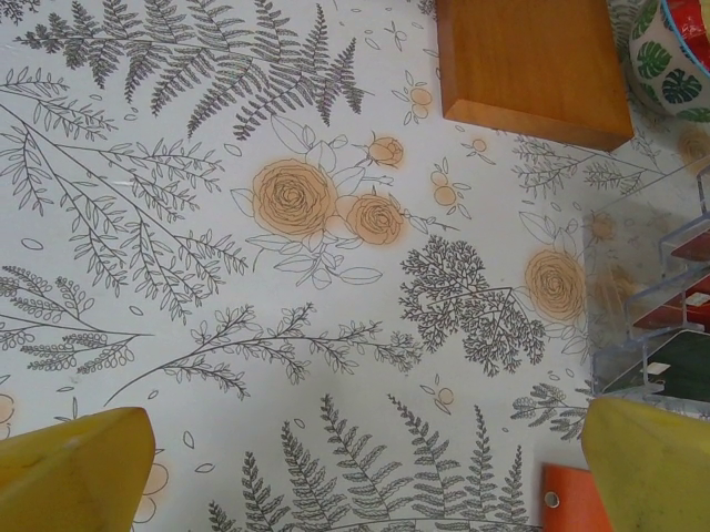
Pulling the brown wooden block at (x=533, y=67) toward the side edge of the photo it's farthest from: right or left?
left

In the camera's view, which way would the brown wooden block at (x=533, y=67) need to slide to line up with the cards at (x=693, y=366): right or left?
right

